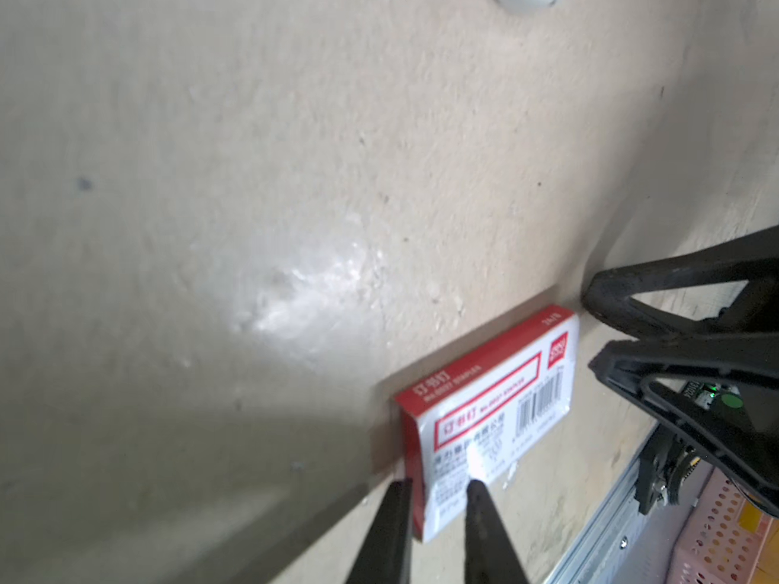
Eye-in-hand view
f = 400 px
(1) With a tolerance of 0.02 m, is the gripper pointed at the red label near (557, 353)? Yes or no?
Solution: no
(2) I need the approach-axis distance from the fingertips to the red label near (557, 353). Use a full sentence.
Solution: Along the tool axis, the red label near (557, 353) sits beyond the tool tip by 0.043 m.
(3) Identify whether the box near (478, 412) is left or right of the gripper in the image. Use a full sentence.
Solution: From the hand's current position, the box is to the right.
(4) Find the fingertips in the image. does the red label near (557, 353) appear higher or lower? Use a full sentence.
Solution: The red label near (557, 353) is higher in the image.
